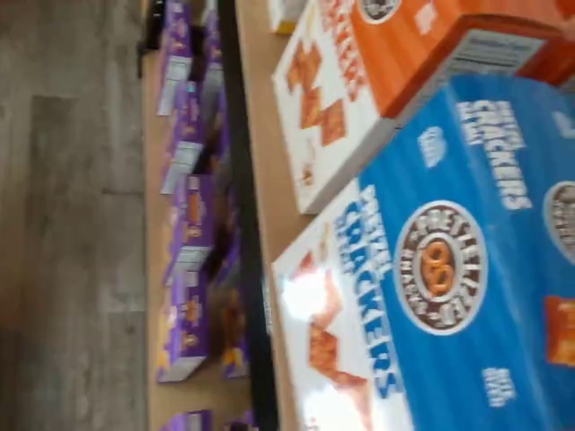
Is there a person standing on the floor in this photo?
No, there is nobody on the floor.
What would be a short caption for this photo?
Snack boxes on shelves, from above
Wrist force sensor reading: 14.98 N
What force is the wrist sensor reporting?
14.98 N
Tell me if the orange carton located at [377, 82] is nearer to the camera than 200 mm.
Nope.
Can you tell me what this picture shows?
It looks down past a shelf of large blue and orange cracker boxes to a lower shelf of small purple boxes, with a wood-look floor on the left.
